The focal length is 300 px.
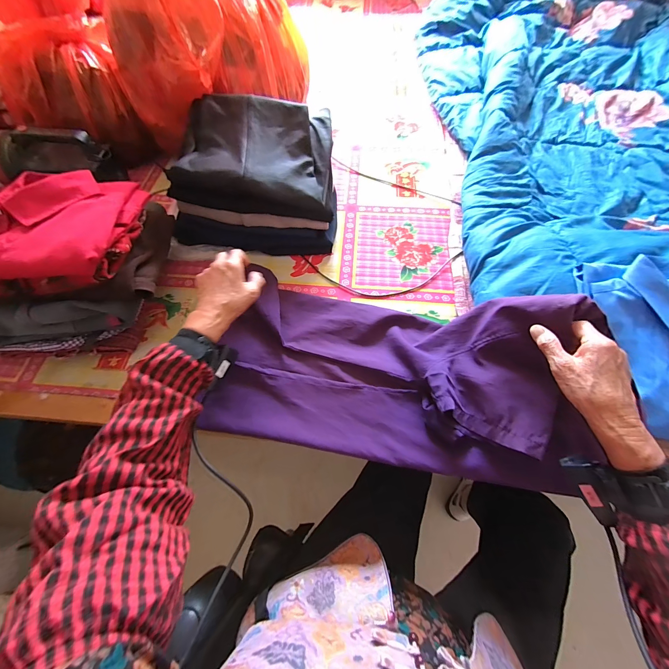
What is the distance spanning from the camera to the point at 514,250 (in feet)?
1.705

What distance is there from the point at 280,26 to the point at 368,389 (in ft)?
2.809

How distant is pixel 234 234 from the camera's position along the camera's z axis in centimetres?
61.2

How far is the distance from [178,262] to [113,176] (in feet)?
1.060

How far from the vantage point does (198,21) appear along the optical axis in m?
0.545

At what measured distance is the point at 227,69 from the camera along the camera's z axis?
1.956 feet

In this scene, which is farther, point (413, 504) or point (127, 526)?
point (413, 504)

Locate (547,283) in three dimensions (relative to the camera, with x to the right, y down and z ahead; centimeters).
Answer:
(33.9, -8.2, 47.6)

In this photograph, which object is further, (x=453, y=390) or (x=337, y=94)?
(x=337, y=94)

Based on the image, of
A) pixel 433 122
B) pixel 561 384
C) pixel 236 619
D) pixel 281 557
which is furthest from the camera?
pixel 433 122

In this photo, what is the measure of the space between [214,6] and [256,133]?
0.236 metres

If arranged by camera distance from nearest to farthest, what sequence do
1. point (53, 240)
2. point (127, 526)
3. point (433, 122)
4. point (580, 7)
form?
point (127, 526) < point (53, 240) < point (433, 122) < point (580, 7)

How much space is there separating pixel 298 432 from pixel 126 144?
793 millimetres

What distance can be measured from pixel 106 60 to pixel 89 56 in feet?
0.097

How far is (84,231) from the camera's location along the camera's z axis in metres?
0.402

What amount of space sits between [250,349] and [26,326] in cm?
33.3

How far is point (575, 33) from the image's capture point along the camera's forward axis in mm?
1016

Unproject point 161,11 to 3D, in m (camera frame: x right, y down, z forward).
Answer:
(-0.304, -0.567, 0.527)

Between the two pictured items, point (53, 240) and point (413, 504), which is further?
point (413, 504)

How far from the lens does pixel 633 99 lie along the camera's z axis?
82.9cm

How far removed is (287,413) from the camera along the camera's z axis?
46.8cm

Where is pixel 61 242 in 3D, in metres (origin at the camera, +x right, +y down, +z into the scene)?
(-0.357, -0.120, 0.391)

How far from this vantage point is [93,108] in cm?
65.9
